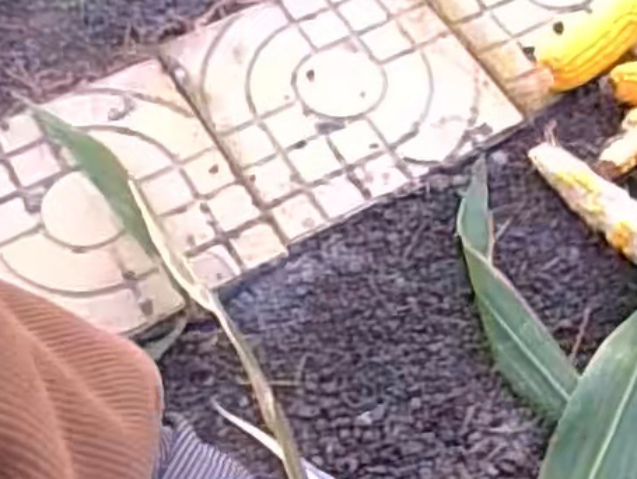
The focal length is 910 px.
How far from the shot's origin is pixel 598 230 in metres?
0.853

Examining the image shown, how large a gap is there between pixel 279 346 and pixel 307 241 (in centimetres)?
11.1

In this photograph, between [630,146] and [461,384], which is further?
[630,146]

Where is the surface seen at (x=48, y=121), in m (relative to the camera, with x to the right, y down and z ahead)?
(-0.277, -0.120, 0.935)

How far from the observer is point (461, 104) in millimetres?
948

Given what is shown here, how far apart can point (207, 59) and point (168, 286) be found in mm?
278

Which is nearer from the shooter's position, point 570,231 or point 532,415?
point 532,415

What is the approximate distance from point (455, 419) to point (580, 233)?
226 millimetres

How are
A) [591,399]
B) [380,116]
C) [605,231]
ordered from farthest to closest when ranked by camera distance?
[380,116] → [605,231] → [591,399]

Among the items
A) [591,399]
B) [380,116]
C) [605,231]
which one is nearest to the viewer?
[591,399]

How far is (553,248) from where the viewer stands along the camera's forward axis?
86.6 cm

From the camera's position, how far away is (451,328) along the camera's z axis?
0.827m

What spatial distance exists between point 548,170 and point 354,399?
0.978 ft

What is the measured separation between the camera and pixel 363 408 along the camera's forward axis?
791 mm

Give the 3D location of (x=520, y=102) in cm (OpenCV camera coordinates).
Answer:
(21.1, -14.2, 96.2)

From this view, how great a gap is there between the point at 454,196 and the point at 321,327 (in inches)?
7.45

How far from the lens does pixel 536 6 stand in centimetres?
102.5

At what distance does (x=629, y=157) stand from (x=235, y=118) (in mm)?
393

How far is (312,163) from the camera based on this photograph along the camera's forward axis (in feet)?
3.002

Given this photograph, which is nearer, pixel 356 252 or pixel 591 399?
pixel 591 399

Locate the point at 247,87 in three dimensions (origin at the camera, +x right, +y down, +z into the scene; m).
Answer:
(-0.075, -0.158, 0.961)

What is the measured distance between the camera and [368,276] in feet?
2.808

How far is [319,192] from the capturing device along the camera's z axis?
898 mm
